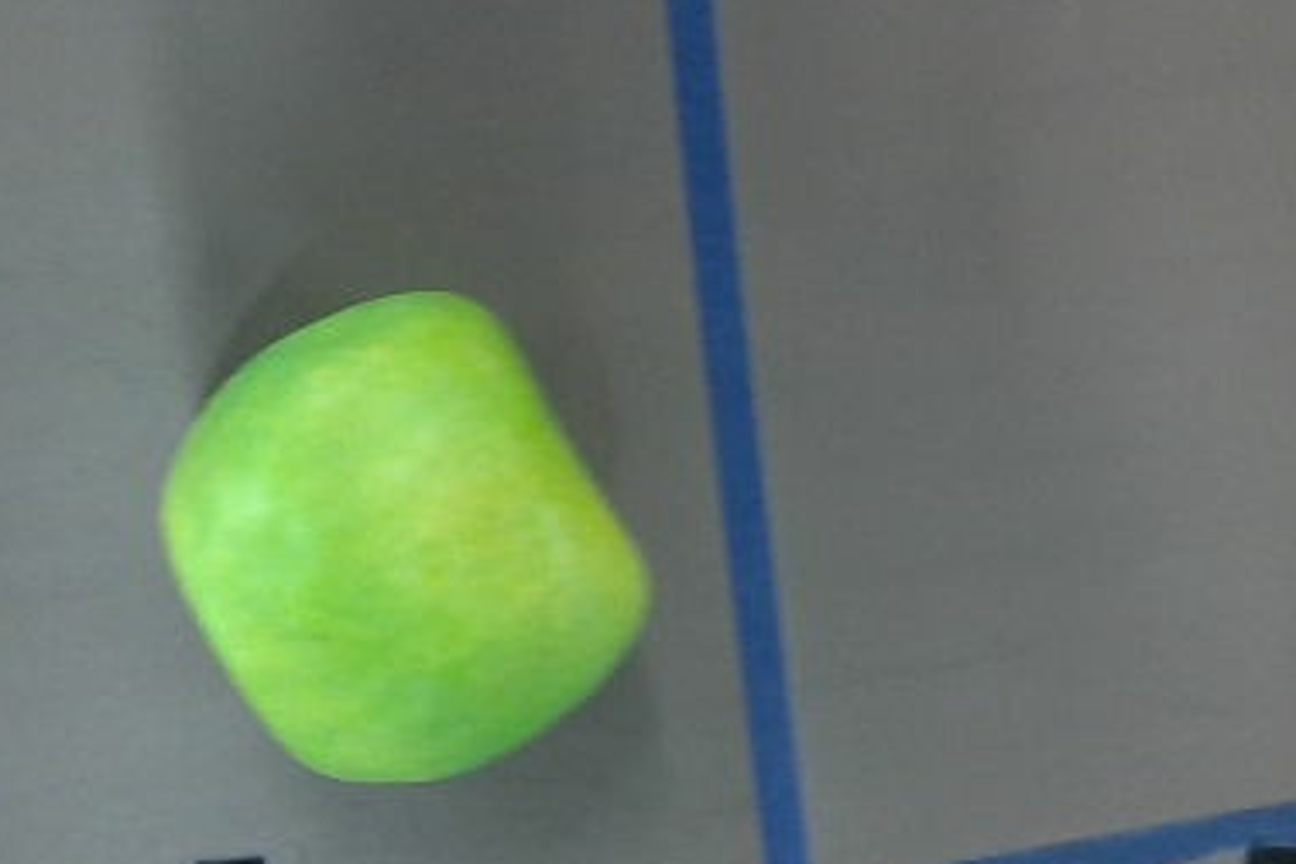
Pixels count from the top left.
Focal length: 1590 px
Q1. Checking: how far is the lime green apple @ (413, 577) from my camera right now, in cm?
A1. 24.6 cm

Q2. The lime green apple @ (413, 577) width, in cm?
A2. 6.5 cm

